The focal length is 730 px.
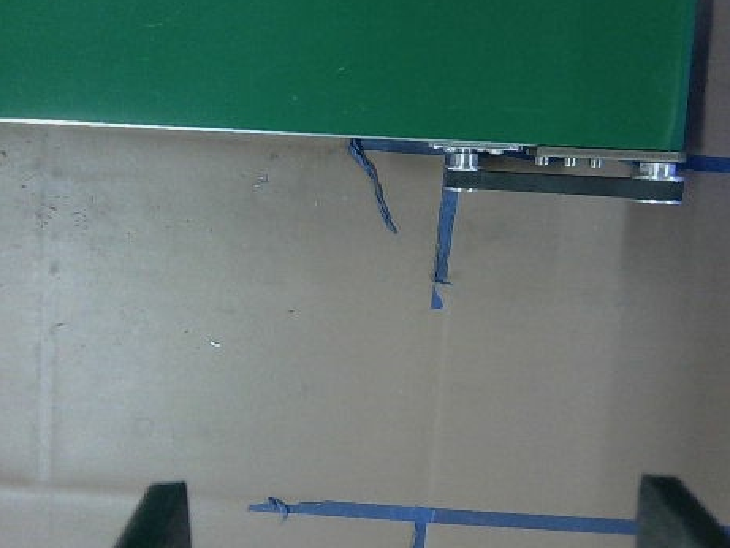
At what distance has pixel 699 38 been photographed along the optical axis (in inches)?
17.24

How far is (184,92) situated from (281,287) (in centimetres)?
14.3

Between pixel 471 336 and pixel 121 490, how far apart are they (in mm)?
250

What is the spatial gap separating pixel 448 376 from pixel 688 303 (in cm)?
15.8

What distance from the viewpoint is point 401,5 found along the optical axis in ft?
1.206

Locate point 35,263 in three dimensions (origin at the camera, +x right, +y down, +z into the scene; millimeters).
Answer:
(-208, -7, 462)

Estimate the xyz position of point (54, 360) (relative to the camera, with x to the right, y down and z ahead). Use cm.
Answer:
(-19.9, 5.5, 47.3)

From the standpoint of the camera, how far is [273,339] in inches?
18.56

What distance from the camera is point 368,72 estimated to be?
0.373 metres

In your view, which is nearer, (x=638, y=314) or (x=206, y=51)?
(x=206, y=51)

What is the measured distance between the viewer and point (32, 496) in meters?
0.490

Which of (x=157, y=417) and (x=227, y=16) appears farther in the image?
(x=157, y=417)

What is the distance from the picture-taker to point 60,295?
466 mm

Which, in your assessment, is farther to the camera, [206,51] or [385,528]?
[385,528]

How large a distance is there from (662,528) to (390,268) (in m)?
0.333

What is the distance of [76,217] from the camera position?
0.457m

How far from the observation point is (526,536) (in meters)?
0.494

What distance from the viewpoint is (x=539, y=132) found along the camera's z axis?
1.239 ft

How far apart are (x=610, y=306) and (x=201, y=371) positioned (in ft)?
0.866

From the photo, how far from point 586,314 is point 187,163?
10.58 inches

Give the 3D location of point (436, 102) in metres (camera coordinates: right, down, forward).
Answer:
(0.037, -0.089, 0.375)
